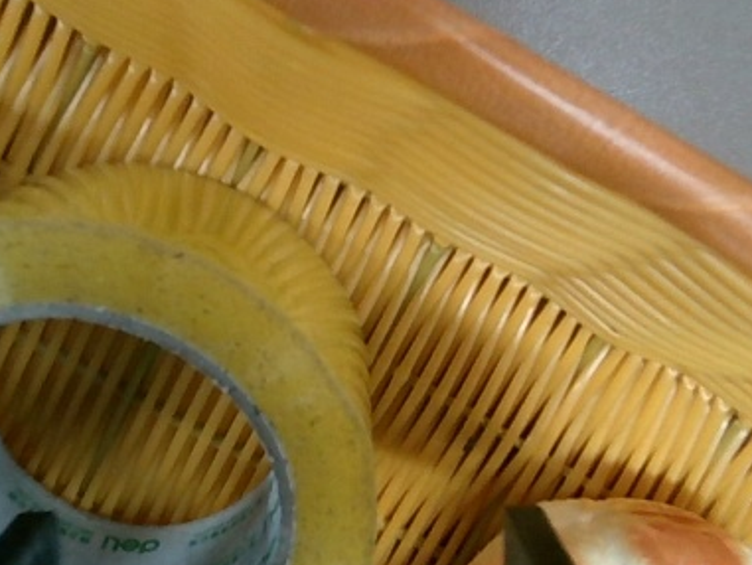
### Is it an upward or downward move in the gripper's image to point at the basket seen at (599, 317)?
up

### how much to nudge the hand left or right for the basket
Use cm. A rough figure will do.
7 centimetres to the right

